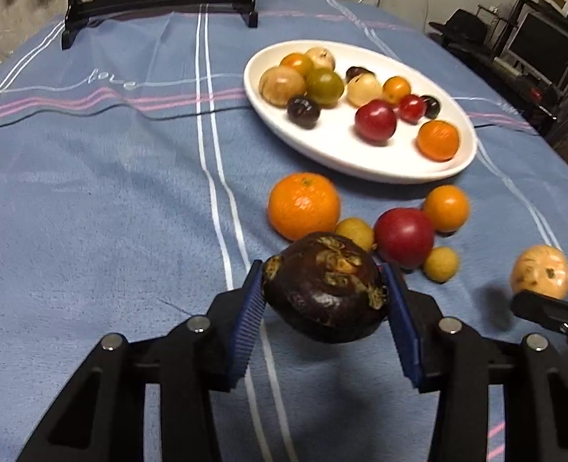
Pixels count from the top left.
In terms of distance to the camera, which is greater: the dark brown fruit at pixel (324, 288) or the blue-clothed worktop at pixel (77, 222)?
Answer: the blue-clothed worktop
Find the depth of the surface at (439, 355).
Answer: Estimated at 6.7 cm.
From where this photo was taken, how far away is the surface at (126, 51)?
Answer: It's roughly 32.1 cm from the lens.
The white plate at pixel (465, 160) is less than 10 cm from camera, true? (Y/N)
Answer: N.
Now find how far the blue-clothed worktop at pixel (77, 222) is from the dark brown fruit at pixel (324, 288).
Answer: ~17.9 cm
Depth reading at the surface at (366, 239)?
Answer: Approximately 18.3 cm.
